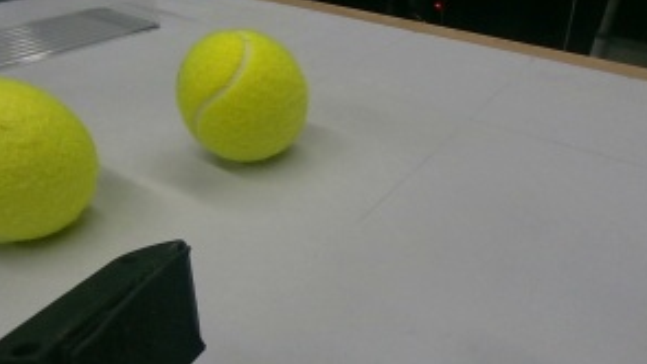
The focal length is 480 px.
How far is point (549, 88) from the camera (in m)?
0.361
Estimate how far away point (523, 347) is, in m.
0.174
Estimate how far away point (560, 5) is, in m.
1.446
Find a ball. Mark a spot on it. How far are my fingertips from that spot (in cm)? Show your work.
Where the fingertips would meet: pixel (427, 270), depth ≈ 11.2 cm
Ball: pixel (12, 152), depth ≈ 17.4 cm
Forward = object depth − fingertip depth = 17.4 − 11.2 = 6.2 cm
Right of the fingertips ≈ -14.7 cm
Down from the fingertips ≈ -4.0 cm
Straight-line distance = √(forward² + right² + down²) = √(6.2² + (-14.7)² + (-4.0)²) = 16.4 cm
